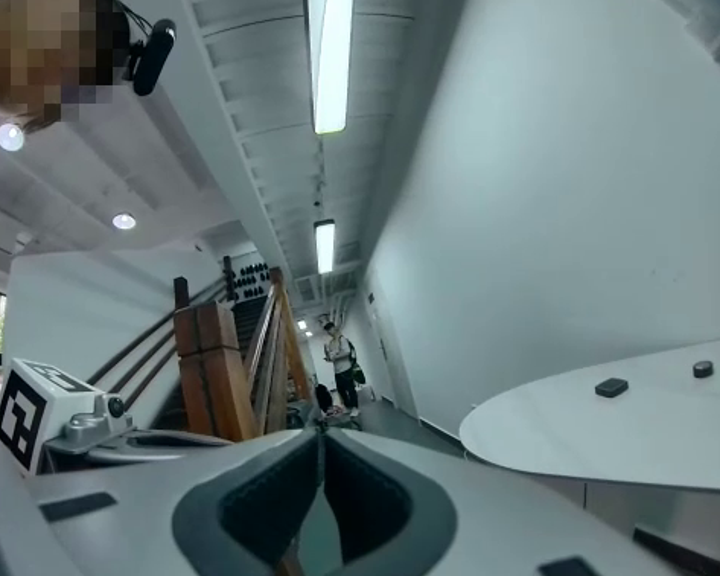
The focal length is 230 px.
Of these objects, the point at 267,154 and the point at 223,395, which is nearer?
the point at 223,395

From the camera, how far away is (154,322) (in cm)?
192.2

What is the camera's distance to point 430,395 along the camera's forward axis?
7.335ft

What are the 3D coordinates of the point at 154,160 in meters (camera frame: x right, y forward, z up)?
(-3.137, 2.533, 2.174)

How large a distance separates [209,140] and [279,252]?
168.9 centimetres

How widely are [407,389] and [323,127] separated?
9.754ft

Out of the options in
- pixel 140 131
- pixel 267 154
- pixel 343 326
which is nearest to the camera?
pixel 267 154

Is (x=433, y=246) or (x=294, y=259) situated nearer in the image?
(x=433, y=246)

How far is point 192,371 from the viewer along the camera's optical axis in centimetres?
52.0

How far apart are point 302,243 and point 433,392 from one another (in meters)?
2.41

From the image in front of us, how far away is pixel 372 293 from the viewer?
11.588 ft

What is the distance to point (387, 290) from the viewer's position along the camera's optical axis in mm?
2863

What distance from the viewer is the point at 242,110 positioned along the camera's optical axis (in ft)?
3.81

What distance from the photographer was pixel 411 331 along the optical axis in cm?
240.0

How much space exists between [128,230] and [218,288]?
2.42 meters

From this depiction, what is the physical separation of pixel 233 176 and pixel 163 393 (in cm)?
220.1

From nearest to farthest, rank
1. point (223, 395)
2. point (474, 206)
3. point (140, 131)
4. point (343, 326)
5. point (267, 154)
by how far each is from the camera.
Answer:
point (223, 395), point (474, 206), point (267, 154), point (140, 131), point (343, 326)

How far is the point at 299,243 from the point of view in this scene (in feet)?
9.77

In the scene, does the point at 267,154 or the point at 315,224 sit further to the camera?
the point at 315,224

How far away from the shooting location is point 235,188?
4.982ft

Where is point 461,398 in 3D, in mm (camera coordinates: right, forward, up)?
(832, 1648, -845)

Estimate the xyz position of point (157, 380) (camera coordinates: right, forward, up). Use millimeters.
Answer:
(-2031, 1630, -910)

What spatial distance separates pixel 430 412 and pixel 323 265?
7.325 feet
